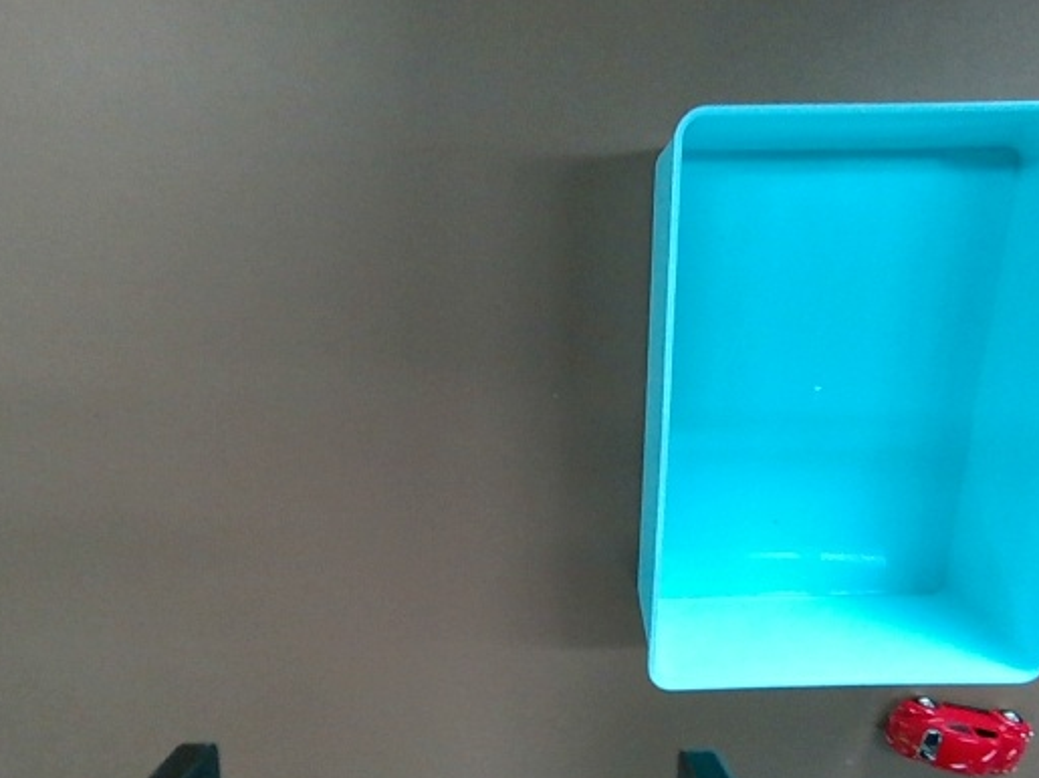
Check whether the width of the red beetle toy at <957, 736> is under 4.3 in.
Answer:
yep
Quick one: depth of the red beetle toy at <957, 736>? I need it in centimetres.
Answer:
about 56.1 cm
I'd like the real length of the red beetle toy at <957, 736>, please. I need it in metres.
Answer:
about 0.102 m
